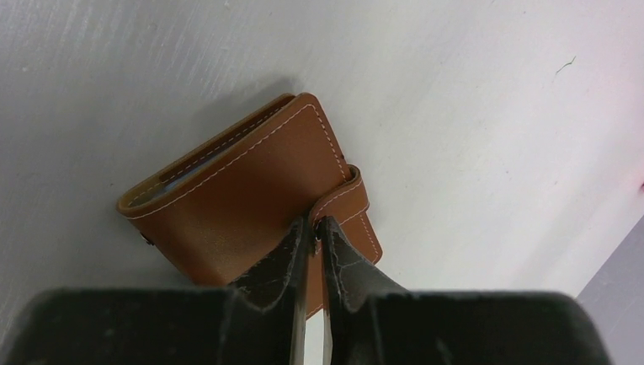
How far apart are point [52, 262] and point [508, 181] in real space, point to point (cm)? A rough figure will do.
They're about 26 centimeters apart.
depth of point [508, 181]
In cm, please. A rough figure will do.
It's roughly 25 centimeters from the lens.
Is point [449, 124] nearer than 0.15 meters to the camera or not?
Nope.
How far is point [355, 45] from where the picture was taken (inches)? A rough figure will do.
Estimated at 6 inches.
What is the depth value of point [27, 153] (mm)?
Depth: 104 millimeters.
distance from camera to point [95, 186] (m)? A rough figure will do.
The camera is 0.12 meters from point [95, 186].
